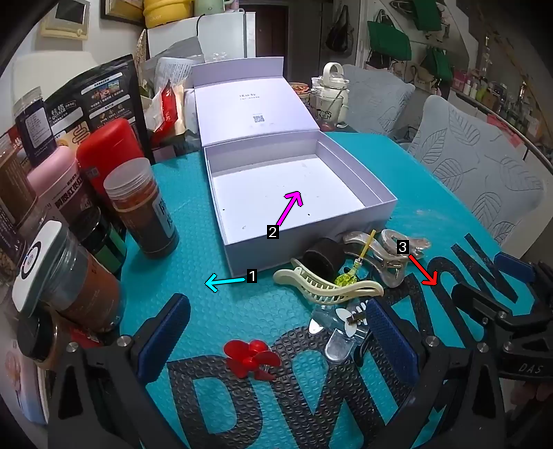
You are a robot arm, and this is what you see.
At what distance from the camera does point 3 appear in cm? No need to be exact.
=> Approximately 22 centimeters.
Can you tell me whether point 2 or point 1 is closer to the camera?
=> Point 1.
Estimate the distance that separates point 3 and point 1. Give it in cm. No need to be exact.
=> Approximately 29 centimeters.
